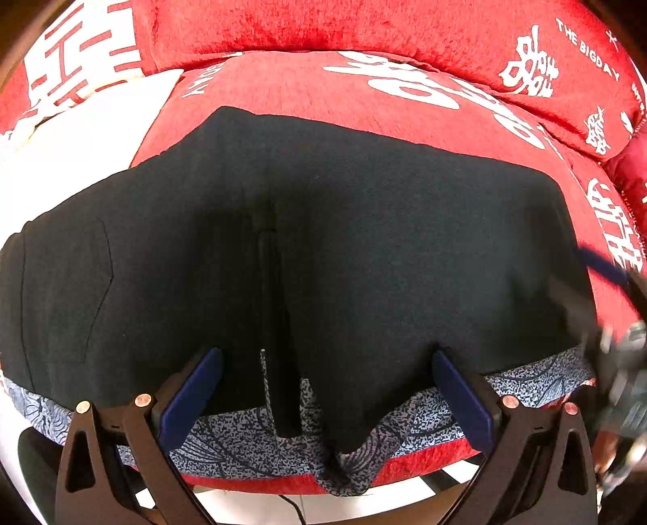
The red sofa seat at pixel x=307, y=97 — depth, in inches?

8 in.

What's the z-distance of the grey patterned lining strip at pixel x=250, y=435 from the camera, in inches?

Around 4 in.

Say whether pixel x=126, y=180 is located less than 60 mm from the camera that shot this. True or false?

false

